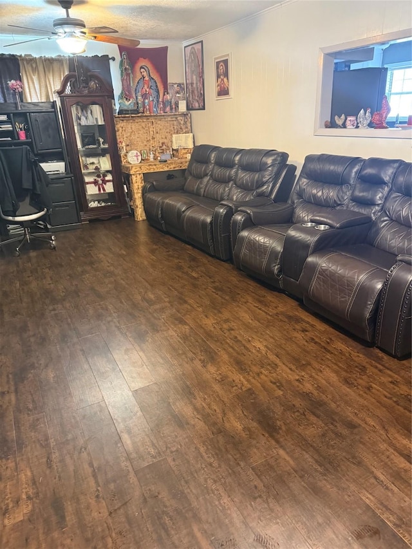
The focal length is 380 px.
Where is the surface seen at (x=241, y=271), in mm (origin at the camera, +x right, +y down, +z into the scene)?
(353, -25, 3705)

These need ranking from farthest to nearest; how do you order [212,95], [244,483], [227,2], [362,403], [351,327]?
[212,95]
[227,2]
[351,327]
[362,403]
[244,483]

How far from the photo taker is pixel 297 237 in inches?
113

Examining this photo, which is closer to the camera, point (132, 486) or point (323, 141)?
point (132, 486)

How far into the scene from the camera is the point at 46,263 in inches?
161

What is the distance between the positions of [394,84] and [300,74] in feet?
8.85

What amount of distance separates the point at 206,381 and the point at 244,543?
911 millimetres

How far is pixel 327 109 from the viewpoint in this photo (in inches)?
147

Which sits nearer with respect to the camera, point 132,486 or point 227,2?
point 132,486

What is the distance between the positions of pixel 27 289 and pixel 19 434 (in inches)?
74.3

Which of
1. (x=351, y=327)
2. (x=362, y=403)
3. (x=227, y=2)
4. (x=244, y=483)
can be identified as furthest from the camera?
(x=227, y=2)

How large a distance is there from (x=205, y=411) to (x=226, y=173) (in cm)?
327

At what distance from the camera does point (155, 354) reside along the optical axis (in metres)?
2.44

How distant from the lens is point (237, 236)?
354 cm

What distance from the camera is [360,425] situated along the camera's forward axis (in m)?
1.81

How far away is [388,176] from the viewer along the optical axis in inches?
115

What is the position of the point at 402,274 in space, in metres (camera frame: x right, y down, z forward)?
(1.11, 0.00, 2.12)

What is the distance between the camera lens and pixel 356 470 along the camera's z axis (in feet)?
5.23

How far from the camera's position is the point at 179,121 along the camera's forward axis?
19.6 feet

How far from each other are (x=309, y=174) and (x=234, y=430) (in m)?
2.59

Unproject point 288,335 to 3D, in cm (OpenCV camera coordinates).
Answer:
(57, 42, 259)

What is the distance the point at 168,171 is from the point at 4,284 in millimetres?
2995

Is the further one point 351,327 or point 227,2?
point 227,2
